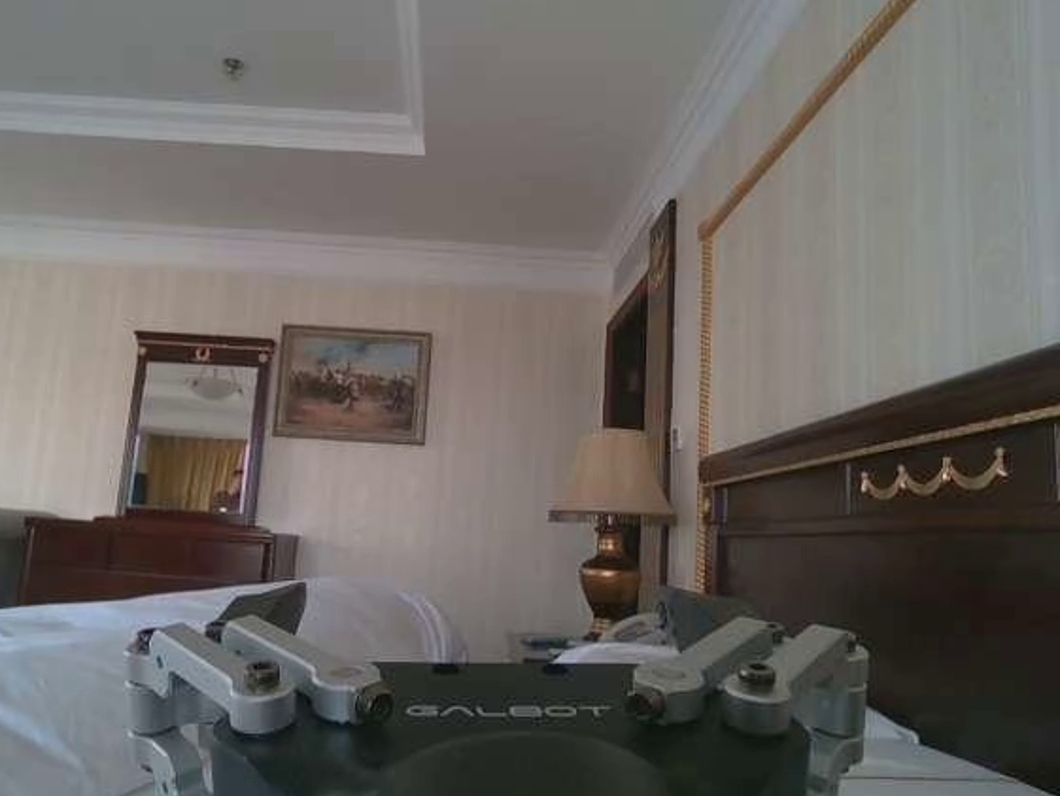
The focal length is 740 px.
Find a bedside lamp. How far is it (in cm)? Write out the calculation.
Position in the image: (613, 490)
Edges: (586, 436), (638, 599)
Apparent size = √((638 - 586)² + (599 - 436)²) = 171 px
Physical size ≈ 57.2 cm
Distance from the camera = focal length × physical size / apparent size = 740 × 57.2 / 171 = 247.5 cm
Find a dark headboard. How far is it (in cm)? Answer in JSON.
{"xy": [943, 579], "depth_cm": 109.3}
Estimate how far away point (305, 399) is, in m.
3.901
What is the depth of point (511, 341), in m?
3.960
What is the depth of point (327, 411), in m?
3.893
